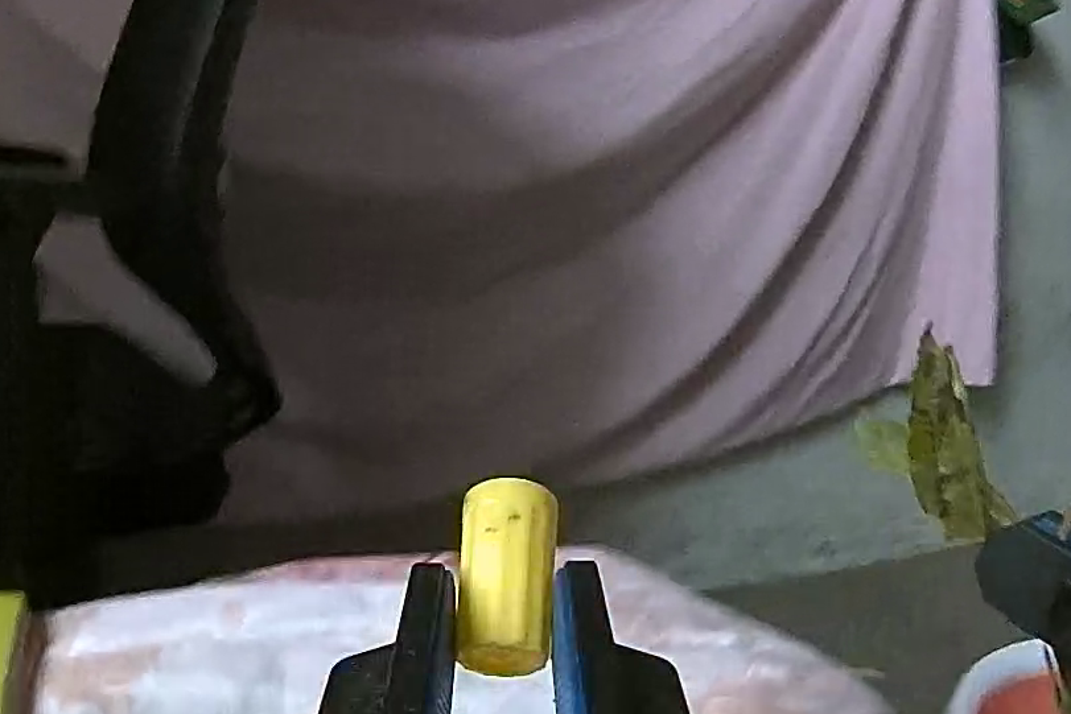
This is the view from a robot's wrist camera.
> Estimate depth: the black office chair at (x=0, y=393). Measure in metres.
approximately 0.39 m
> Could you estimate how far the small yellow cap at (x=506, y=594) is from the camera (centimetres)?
approximately 12 cm
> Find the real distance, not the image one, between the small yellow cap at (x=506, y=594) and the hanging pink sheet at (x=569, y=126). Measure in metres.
approximately 0.98 m
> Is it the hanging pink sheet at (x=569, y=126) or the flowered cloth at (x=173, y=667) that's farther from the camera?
the hanging pink sheet
